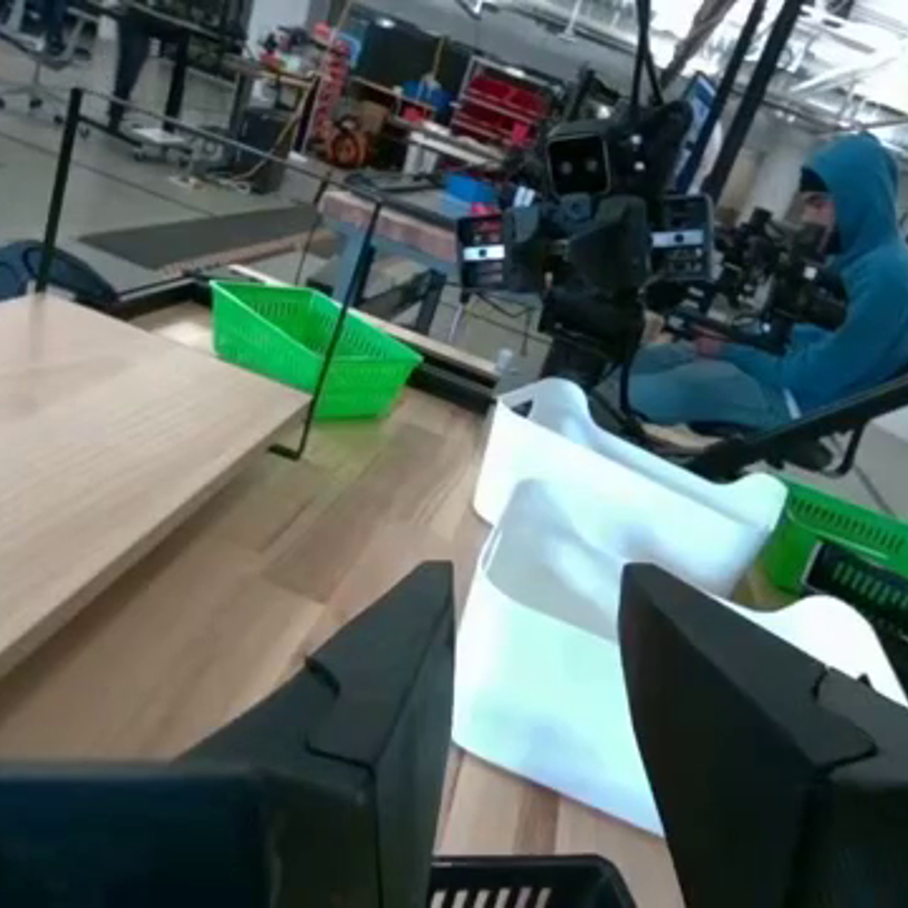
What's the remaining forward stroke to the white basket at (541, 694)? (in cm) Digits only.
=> 18.7
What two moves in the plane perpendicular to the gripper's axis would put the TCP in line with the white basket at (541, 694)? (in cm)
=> right 1.5, down 14.9
